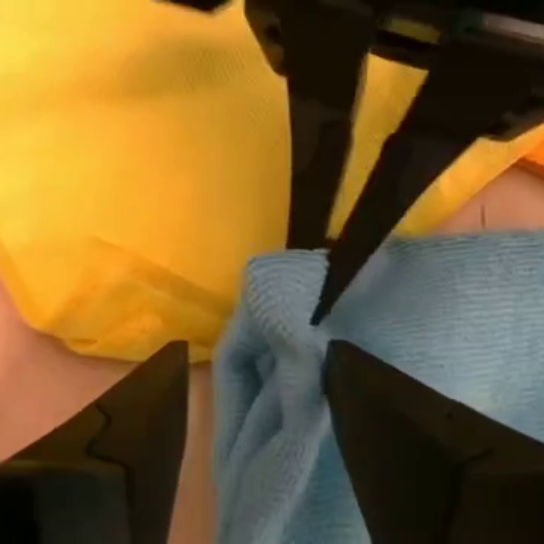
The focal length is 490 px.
Relative to my gripper, is the blue towel at (543, 324) on the left or the right? -> right
Relative to my gripper, is the yellow towel at (95, 106) on the left or the right? -> left
What's the along-axis gap between the gripper tips and the yellow towel at (95, 106) (millimetres)? A rough figure will do. Number only. -> 82
What's the along-axis gap between the gripper tips and the blue towel at (543, 324) (millimetres)? A rough figure will do. Number only. -> 35
Seen from my wrist camera, is the yellow towel at (95, 106) above or below my line, and how far (millimetres)? A rough figure will do. -> up by 51
